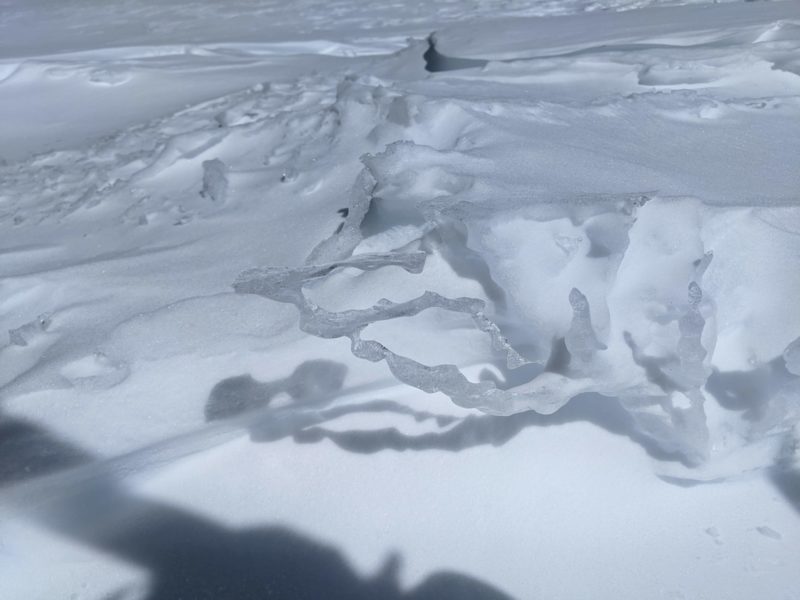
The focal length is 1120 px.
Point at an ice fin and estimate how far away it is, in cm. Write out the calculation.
Position in the image: (581, 330)
Endpoints: (576, 288), (585, 362)
Span in pixels = sqrt((585 - 576)^2 + (362 - 288)^2) = 75 px
Actual span: about 6.2 cm
Distance from the camera = focal length * actual span / span in pixels = 1120 * 6.2 / 75 = 92.6 cm
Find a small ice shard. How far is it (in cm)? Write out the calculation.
Position in the image: (692, 341)
Endpoints: (691, 387), (693, 281)
Span in pixels = sqrt((693 - 691)^2 + (387 - 281)^2) = 106 px
Actual span: about 8.7 cm
Distance from the camera = focal length * actual span / span in pixels = 1120 * 8.7 / 106 = 91.9 cm
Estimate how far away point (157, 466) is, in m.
0.931
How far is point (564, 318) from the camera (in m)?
0.962
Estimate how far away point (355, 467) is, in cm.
92.6
